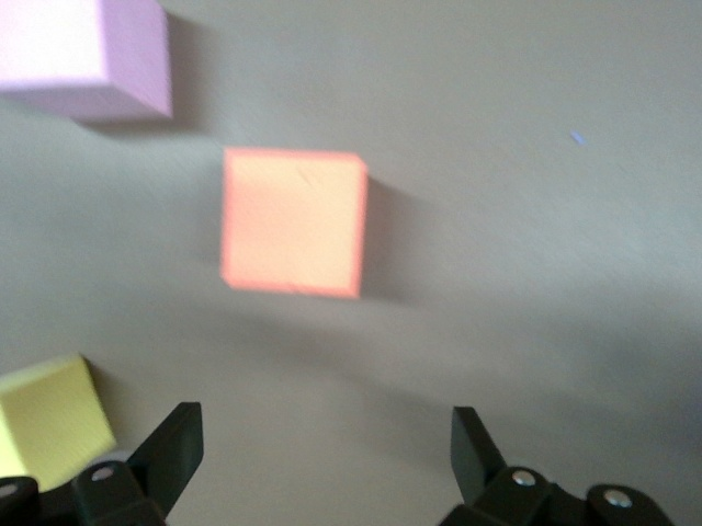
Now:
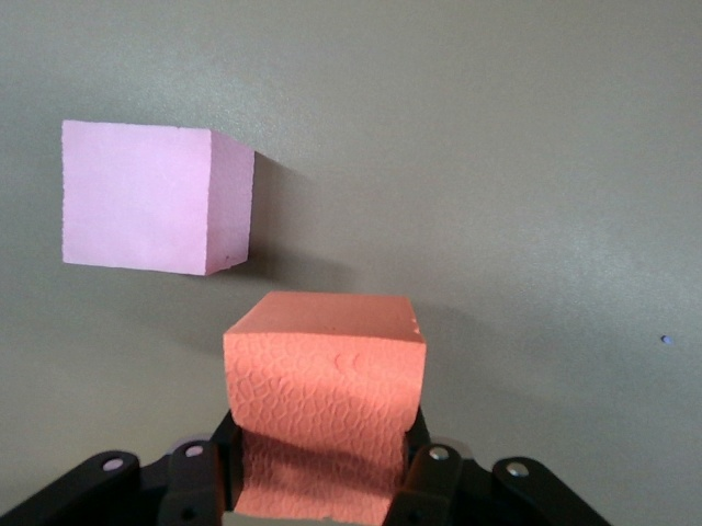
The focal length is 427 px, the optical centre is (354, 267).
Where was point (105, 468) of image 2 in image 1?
on the gripper
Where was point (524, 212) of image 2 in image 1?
[417, 24]
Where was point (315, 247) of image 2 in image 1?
[227, 88]
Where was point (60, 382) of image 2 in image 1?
[7, 258]
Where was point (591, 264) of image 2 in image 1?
[489, 66]
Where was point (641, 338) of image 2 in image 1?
[549, 133]
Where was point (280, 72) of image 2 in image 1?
out of view
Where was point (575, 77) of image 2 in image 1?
out of view
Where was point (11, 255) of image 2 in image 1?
out of view
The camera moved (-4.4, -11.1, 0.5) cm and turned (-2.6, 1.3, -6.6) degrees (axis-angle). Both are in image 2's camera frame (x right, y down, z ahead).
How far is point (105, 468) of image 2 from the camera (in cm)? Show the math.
Match in image 1: it moves with the camera, so can't triangulate
Estimated depth ~ 10.3 cm
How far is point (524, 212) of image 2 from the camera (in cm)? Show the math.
Match in image 1: (417, 24)
Lens distortion: small
Corrected for the turn = (417, 24) rotated by (2.6, -1.3, 6.6) degrees = (438, 7)
Parallax in y = 7 - 212 = -205 px
Pixels from centre = 7 - 267 = -260 px
Depth = (focal length * move down - pixels from centre * move ahead) / parallax = (427 * (-11.1) - (-260) * 0.5) / (-205) = (-4739.7 - (-130)) / (-205) = -4609.7 / (-205) = 22.5 cm
